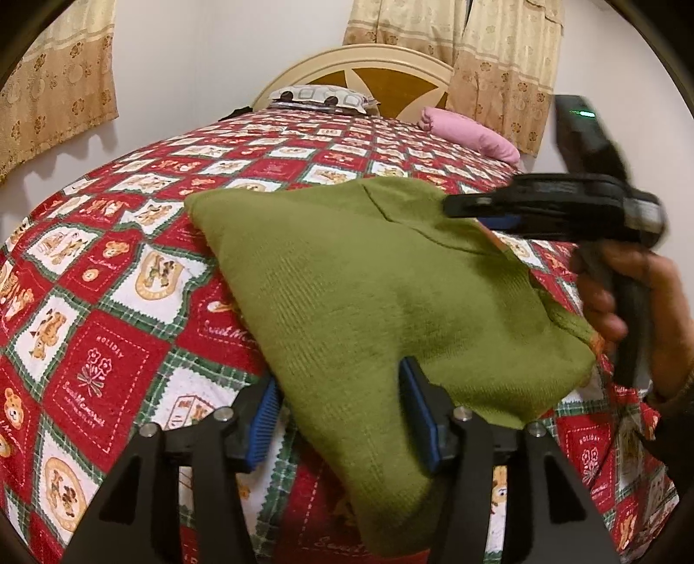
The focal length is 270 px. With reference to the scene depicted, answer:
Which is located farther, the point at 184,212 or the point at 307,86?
the point at 307,86

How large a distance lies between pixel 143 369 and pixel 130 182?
394mm

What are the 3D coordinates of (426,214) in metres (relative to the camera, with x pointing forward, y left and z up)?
(0.208, -0.074, 0.068)

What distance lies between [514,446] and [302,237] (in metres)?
0.129

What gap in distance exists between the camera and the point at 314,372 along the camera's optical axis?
0.097 m

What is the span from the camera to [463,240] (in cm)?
18.0

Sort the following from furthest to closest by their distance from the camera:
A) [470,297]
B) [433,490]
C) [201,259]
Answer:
[201,259] → [470,297] → [433,490]

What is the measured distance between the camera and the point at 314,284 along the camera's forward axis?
0.114 metres

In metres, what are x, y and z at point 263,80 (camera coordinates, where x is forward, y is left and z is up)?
(1.379, 0.542, 1.538)

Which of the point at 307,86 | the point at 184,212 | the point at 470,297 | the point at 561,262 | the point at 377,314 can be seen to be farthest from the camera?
the point at 307,86

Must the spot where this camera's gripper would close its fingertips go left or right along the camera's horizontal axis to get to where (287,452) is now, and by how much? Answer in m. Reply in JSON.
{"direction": "left", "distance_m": 0.024}

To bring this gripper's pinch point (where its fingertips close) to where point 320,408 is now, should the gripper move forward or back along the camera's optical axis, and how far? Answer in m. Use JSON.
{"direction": "back", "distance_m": 0.040}

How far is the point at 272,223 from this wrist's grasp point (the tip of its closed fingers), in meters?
0.084

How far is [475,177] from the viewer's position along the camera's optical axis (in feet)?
1.900

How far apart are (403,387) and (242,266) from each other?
0.097 m

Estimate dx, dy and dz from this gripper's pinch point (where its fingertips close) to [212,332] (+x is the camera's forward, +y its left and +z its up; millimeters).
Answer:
(15, 75, 13)

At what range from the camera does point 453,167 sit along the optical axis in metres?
0.600

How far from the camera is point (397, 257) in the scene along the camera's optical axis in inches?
5.70

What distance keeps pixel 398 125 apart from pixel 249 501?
153.6 cm

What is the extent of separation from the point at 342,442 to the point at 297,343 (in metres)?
0.042

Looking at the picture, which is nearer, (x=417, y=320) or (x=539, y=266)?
(x=417, y=320)

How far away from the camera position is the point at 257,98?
147.4 cm

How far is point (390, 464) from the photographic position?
0.076m

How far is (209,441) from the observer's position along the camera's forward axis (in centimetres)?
6.1

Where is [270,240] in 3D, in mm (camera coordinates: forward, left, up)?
(132, 36, 29)

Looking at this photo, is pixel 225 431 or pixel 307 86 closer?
pixel 225 431

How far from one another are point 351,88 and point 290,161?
149.2 cm
